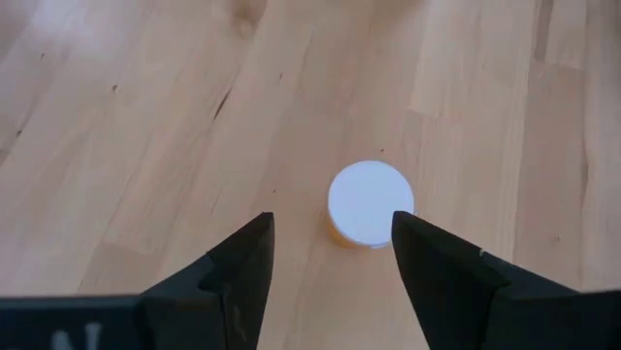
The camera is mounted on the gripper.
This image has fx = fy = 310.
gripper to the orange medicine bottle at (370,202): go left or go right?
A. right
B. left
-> A.
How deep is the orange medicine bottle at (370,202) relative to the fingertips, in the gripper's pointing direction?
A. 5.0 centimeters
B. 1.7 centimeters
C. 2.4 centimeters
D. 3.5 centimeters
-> A.
